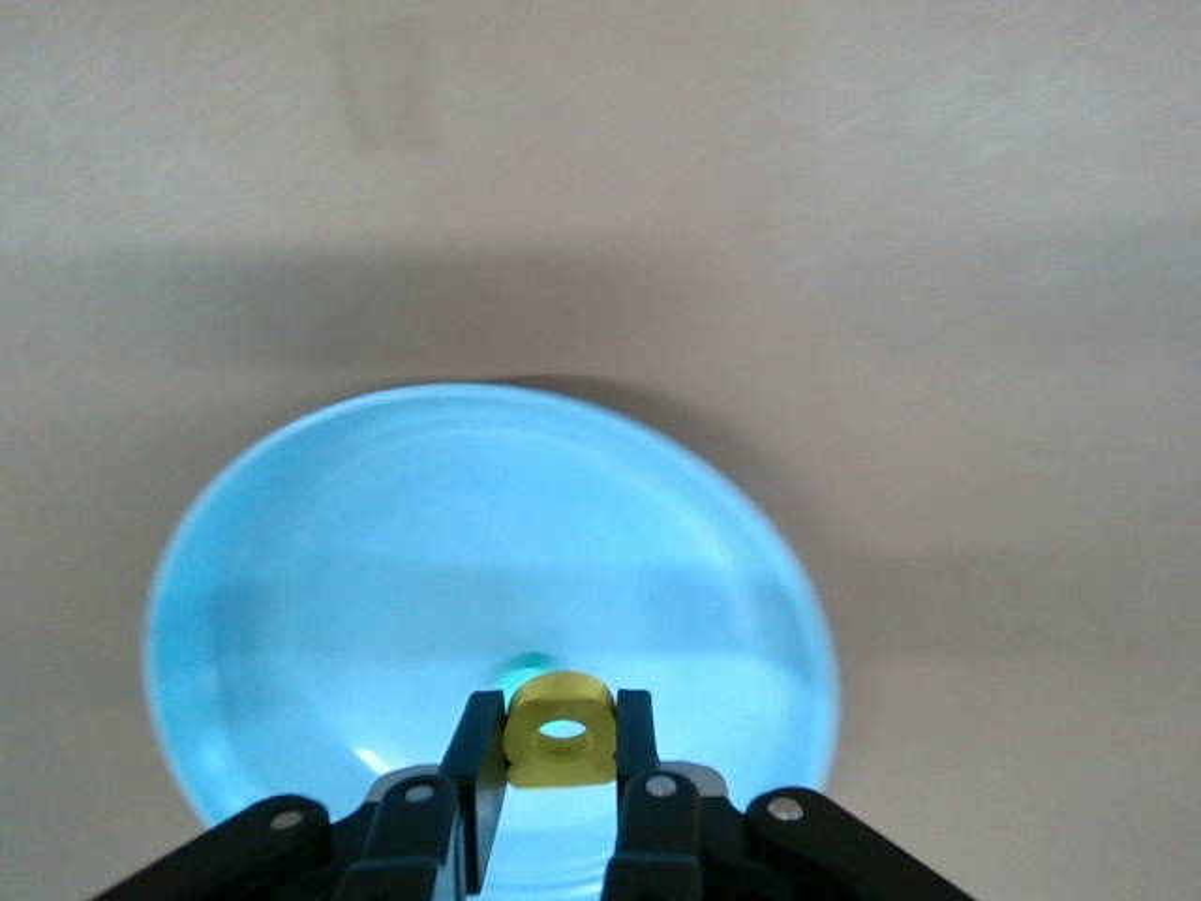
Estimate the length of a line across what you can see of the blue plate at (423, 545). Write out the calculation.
True span: about 18.4 cm
Edges: (150, 609), (810, 588)
Span in pixels = sqrt((810 - 150)^2 + (609 - 588)^2) = 660 px
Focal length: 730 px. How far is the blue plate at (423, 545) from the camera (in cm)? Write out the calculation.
Depth = focal length * true span / span in pixels = 730 * 18.4 / 660 = 20.4 cm
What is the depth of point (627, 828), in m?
0.106
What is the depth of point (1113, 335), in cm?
19.2
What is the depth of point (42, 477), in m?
0.222
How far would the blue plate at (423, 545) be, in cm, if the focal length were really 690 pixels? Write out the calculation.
Depth = focal length * true span / span in pixels = 690 * 18.4 / 660 = 19.2 cm
